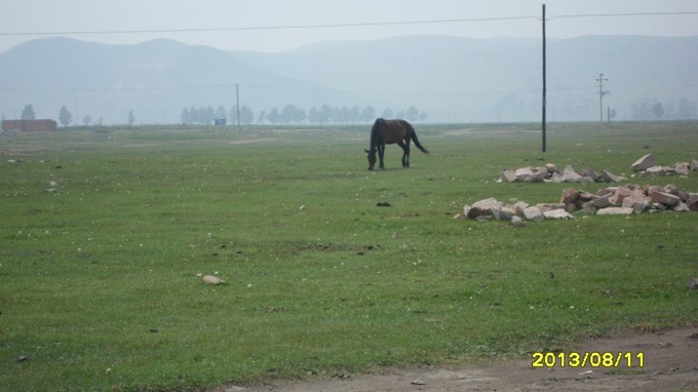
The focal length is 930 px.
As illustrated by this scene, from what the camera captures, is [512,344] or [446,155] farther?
[446,155]

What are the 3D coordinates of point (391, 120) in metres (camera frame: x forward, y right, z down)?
(48.06, 2.19, -3.88)

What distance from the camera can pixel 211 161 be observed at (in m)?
54.0

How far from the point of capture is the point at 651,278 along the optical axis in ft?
51.8

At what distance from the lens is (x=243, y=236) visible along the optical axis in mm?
22062

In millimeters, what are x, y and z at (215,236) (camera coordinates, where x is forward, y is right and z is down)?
(22219, -3183, 964)

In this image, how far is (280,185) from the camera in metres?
36.9

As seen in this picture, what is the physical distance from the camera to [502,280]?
52.2ft

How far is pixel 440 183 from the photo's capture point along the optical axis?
117ft

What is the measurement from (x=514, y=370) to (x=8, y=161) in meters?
48.4

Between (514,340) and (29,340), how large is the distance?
6.44 m

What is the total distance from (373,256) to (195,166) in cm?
3117

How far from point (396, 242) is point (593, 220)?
5353 millimetres

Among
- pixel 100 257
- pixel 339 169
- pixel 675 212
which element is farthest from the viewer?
pixel 339 169

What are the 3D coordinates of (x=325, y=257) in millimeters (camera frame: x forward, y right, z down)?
(18953, -468, 1238)

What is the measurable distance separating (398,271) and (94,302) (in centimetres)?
550

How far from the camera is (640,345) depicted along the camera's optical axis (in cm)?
1220

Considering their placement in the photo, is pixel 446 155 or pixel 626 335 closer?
pixel 626 335

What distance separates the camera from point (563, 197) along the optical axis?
25.0 metres

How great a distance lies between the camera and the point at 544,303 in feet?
46.9

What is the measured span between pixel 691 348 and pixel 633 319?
152 cm

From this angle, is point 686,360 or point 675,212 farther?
point 675,212

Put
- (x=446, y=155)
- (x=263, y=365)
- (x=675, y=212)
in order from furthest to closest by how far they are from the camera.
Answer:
(x=446, y=155)
(x=675, y=212)
(x=263, y=365)
